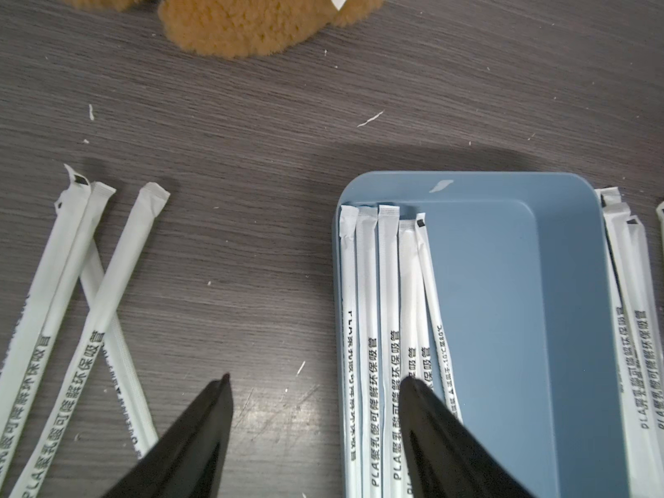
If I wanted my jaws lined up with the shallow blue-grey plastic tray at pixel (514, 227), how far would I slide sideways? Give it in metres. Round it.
0.16 meters right

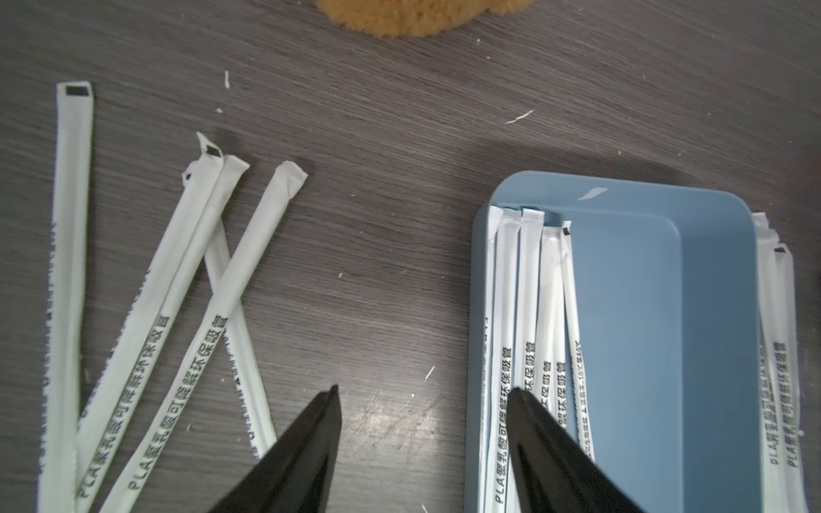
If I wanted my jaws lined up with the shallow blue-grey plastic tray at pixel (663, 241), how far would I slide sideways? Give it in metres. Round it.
0.19 meters right

